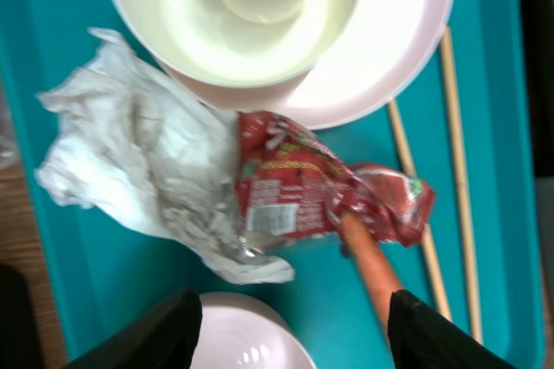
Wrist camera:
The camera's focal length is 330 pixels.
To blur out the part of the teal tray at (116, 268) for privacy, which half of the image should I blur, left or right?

left

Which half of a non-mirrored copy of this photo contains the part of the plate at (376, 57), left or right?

right

